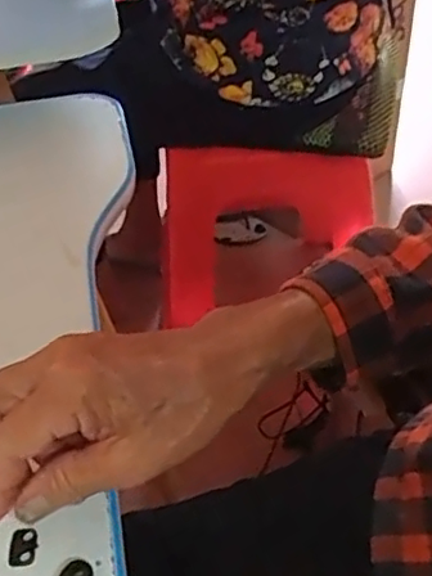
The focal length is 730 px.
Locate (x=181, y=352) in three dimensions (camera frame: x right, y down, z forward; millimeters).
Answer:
(-15, 29, 332)

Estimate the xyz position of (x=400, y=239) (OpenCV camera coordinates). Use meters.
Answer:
(0.101, -0.026, 0.396)

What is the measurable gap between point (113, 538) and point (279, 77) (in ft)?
1.995

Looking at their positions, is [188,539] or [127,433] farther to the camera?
[188,539]

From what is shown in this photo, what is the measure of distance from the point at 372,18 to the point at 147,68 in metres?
0.285

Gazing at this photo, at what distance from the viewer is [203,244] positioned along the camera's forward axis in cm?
100.1

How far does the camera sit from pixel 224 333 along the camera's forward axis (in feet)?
1.133

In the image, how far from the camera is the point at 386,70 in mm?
1032

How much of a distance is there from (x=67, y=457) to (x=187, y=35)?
1.997 feet

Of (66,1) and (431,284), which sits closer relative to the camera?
(431,284)

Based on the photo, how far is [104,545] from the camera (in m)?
0.349

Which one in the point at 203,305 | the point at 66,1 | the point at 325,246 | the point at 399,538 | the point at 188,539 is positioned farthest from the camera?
the point at 325,246

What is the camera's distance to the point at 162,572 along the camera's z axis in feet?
1.686

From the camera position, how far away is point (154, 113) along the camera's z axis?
84.3 cm

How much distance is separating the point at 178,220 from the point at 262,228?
618 millimetres

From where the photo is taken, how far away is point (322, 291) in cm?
37.0

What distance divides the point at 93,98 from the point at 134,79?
8.14 inches

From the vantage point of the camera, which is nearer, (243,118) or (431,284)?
(431,284)

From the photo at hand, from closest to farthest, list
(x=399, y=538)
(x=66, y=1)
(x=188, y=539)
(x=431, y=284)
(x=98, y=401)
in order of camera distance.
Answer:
1. (x=98, y=401)
2. (x=431, y=284)
3. (x=399, y=538)
4. (x=188, y=539)
5. (x=66, y=1)

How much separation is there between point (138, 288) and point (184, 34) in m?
0.331

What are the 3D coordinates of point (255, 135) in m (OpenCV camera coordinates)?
(0.048, -0.184, 0.881)

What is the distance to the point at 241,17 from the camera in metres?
0.796

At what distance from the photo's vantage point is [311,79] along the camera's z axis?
32.99 inches
